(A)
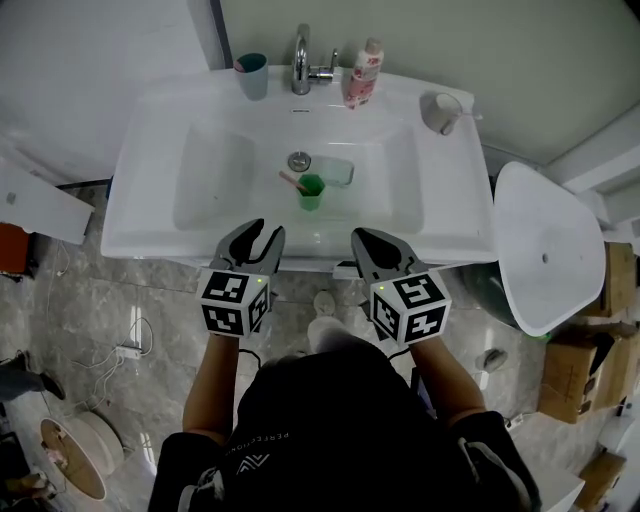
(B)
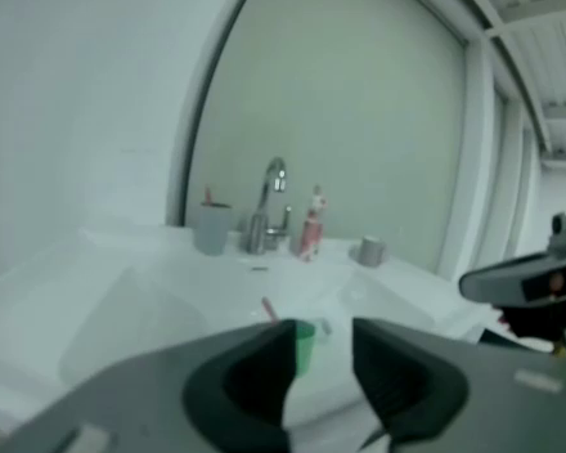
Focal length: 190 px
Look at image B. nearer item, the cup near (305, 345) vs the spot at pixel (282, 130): The cup near (305, 345).
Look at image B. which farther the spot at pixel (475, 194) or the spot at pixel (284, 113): The spot at pixel (475, 194).
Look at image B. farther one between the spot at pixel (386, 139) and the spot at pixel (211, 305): The spot at pixel (386, 139).
